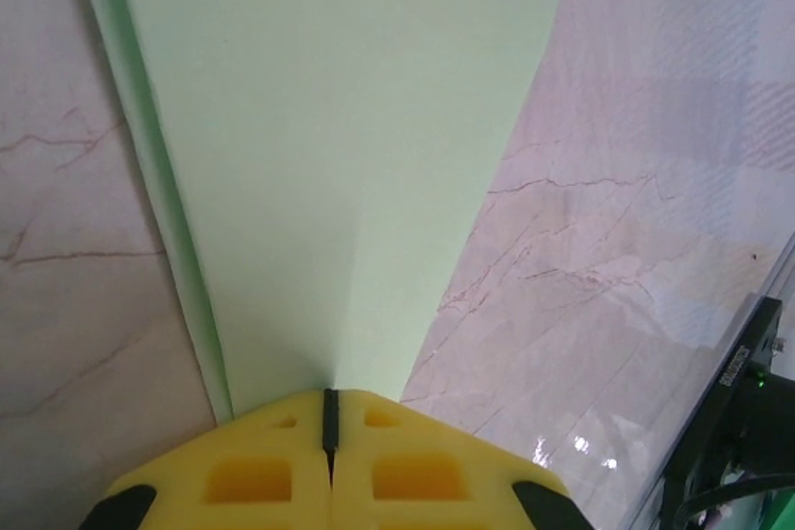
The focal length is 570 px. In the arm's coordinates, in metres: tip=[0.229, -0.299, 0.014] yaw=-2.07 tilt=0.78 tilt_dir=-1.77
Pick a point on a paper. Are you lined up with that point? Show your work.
Paper: at (320, 78)
Going straight down, the gripper lands at: (318, 415)
Error right in the image: about 0.000 m
Error up in the image: about 0.055 m
Image right, in the arm's axes = (cos(yaw), sin(yaw)) = (cos(-2.07), sin(-2.07)) = (-0.479, -0.878)
Image up, in the arm's axes = (-sin(yaw), cos(yaw)) = (0.878, -0.479)
Move = error right * image right + error up * image up = 0.000 * (-0.479, -0.878) + 0.055 * (0.878, -0.479) = (0.048, -0.026) m
Goal = tip + move = (0.229, -0.299) + (0.048, -0.026) = (0.277, -0.325) m
Distance to move = sqrt(0.048^2 + (-0.026)^2) = 0.055 m
Lined up (within 0.02 m)? 0.055 >= 0.02, so no
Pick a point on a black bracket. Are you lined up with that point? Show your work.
Black bracket: at (730, 437)
Going straight down, the gripper lands at: (318, 415)
Error right in the image: about 0.316 m
Error up in the image: about -0.157 m
Image right, in the arm's axes = (cos(yaw), sin(yaw)) = (cos(-2.07), sin(-2.07)) = (-0.479, -0.878)
Image up, in the arm's axes = (-sin(yaw), cos(yaw)) = (0.878, -0.479)
Move = error right * image right + error up * image up = 0.316 * (-0.479, -0.878) + (-0.157) * (0.878, -0.479) = (-0.289, -0.202) m
Goal = tip + move = (0.229, -0.299) + (-0.289, -0.202) = (-0.060, -0.501) m
Distance to move = sqrt((-0.289)^2 + (-0.202)^2) = 0.353 m
Lined up (within 0.02 m)? 0.353 >= 0.02, so no
